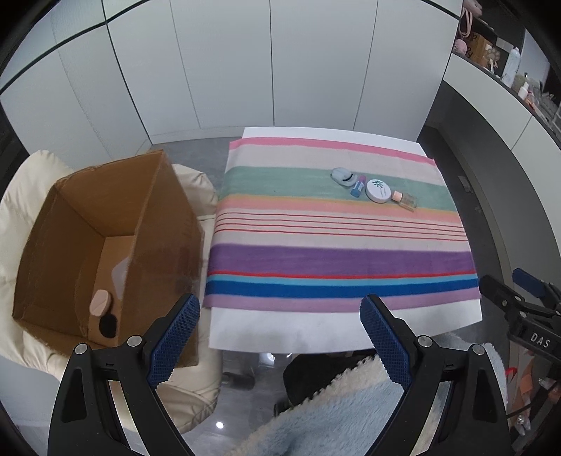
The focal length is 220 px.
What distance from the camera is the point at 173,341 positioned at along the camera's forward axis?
0.255 feet

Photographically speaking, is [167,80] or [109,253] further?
[167,80]

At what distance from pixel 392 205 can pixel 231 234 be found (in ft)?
1.09

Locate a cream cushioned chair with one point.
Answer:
[21, 196]

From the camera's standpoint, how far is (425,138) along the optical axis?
51.43 inches

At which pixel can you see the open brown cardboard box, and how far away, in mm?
(154, 225), 220 mm

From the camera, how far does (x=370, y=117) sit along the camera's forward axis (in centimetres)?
101.5

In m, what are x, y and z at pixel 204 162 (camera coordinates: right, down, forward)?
(-0.428, -0.420, 1.133)

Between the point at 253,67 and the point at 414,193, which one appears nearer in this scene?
the point at 414,193

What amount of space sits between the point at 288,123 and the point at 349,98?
38.4cm

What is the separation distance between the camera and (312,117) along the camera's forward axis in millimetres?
1080

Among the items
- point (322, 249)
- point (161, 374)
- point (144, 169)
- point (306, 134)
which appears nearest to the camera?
point (161, 374)

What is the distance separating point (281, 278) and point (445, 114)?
2.08m

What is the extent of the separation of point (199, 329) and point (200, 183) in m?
0.28

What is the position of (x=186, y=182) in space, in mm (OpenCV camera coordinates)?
(-181, -106, 384)

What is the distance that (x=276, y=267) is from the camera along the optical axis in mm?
351

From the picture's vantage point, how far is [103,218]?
356 millimetres

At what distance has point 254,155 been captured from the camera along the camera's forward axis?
1.576 ft

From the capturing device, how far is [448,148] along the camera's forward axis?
1.28 metres
